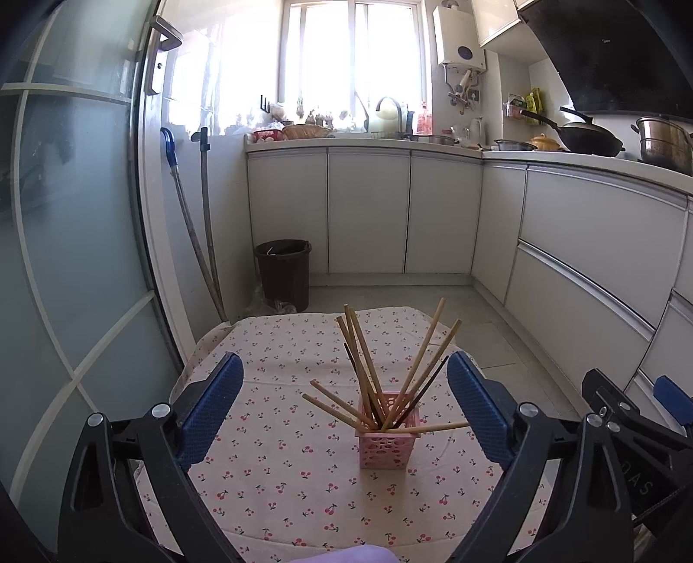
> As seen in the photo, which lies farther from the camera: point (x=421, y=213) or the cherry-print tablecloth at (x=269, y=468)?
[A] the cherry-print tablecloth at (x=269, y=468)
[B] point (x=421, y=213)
[B]
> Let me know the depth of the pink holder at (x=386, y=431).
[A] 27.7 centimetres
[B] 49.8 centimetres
[A]
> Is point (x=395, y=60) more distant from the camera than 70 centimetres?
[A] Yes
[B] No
[A]
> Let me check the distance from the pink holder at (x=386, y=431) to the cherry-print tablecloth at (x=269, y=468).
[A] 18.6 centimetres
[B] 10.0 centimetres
[A]
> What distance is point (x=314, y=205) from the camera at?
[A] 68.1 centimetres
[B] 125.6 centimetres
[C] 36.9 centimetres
[B]
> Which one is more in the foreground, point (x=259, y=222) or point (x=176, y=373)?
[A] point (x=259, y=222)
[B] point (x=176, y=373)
[B]
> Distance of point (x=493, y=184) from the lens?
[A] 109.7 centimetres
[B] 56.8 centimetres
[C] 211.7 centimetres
[A]
